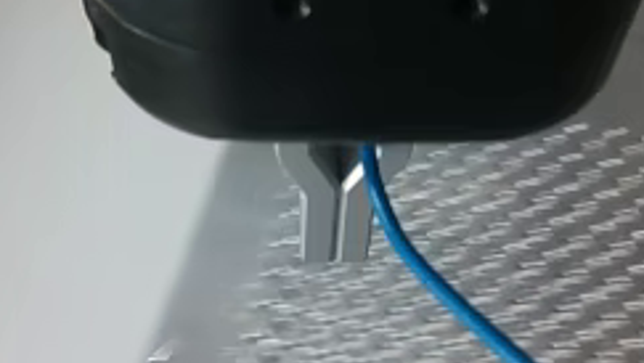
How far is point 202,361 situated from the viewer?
43.3 cm

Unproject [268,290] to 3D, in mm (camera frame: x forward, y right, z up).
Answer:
(446, -30, -61)

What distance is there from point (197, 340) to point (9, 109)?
0.883 feet

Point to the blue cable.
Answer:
(486,343)

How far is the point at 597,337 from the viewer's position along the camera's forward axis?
397 mm

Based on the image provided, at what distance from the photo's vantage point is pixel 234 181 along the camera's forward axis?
490 millimetres

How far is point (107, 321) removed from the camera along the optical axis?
465 millimetres

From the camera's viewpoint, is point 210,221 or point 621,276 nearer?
point 621,276

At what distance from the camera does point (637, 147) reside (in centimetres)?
44.7

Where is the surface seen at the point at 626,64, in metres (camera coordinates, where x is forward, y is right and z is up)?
(0.475, 0.174, 0.066)

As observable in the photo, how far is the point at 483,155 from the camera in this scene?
0.463 metres

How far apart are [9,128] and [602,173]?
0.410 metres

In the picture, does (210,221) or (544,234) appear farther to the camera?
(210,221)

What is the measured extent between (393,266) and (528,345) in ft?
0.265

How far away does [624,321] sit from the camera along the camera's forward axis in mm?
399

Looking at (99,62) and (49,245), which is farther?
(99,62)

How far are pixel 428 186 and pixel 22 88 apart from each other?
13.02 inches

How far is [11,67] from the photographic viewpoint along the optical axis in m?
0.620
